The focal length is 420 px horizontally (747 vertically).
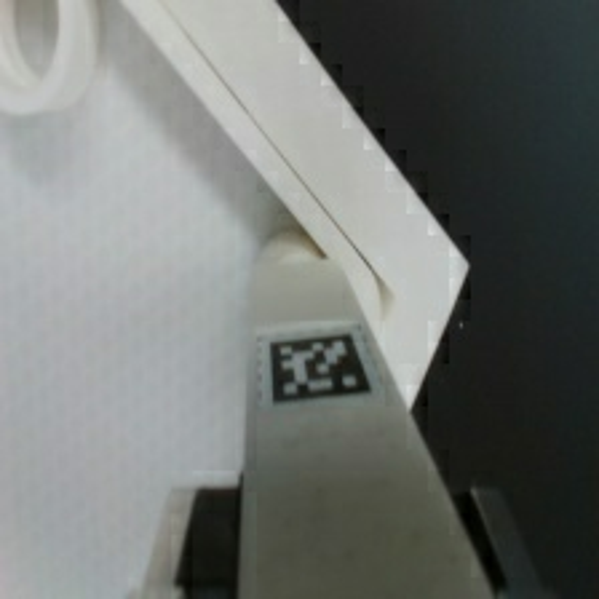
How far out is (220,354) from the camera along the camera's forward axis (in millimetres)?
170

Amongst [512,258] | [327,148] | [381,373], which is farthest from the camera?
[512,258]

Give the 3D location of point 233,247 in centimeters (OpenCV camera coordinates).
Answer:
(-2.7, -1.0, 16.5)

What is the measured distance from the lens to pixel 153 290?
0.537 ft

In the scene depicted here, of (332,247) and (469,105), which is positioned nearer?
(332,247)

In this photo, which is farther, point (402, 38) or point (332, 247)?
point (402, 38)

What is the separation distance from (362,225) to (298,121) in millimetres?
30

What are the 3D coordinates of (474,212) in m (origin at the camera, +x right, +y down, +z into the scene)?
(0.072, -0.020, 0.179)

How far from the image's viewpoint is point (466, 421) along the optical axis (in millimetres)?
193

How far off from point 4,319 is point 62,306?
0.021m

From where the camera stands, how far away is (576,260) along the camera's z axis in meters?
0.188

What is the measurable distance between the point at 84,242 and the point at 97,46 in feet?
0.132

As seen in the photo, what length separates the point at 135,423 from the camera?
170 mm

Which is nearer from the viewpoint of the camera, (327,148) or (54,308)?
(327,148)

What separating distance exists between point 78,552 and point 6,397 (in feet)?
0.148

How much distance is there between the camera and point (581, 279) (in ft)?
0.623

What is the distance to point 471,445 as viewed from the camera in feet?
0.639

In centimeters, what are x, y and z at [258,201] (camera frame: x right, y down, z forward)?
(-1.8, -2.0, 16.4)

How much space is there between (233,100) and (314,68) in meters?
0.026

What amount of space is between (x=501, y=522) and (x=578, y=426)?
0.156 metres

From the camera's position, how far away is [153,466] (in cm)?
17.3

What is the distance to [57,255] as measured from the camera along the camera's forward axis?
15.7cm

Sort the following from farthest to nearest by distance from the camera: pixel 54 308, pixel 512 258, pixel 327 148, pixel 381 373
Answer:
pixel 512 258
pixel 54 308
pixel 327 148
pixel 381 373
